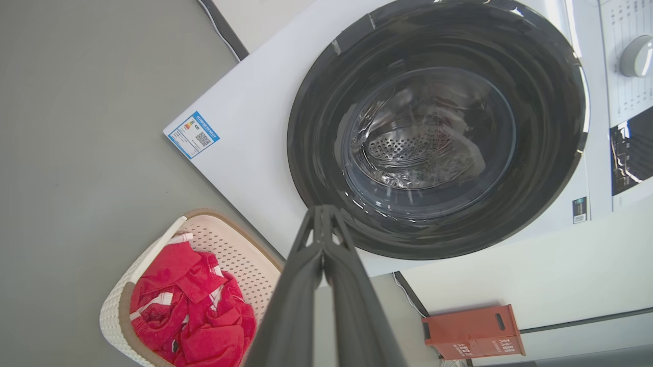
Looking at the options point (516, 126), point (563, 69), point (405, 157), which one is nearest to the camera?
point (563, 69)

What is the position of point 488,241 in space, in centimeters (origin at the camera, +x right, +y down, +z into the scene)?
(36.5, 10.7, 56.1)

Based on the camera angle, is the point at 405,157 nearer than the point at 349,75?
No

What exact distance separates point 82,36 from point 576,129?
1.00m

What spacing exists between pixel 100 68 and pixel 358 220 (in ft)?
2.23

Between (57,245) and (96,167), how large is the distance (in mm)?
158

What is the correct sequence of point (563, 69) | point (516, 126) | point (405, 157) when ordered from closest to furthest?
point (563, 69) < point (516, 126) < point (405, 157)

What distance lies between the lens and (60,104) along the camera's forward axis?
453 millimetres

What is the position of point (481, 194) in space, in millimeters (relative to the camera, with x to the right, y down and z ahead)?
(340, 2, 547)

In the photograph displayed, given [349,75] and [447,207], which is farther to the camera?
[447,207]

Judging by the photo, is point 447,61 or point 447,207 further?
point 447,207

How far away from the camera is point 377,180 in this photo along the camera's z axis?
60.3cm

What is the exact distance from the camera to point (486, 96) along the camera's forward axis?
455 mm

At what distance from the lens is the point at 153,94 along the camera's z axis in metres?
0.63

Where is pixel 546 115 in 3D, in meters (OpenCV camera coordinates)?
(0.380, -0.136, 0.425)

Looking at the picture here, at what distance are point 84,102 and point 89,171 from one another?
15.3cm

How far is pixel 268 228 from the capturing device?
732mm

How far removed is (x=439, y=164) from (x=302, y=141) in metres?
0.31

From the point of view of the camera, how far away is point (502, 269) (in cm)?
153.3

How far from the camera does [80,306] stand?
384 mm

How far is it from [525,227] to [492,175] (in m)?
0.16

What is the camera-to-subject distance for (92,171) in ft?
1.52

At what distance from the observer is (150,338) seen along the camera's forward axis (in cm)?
40.1
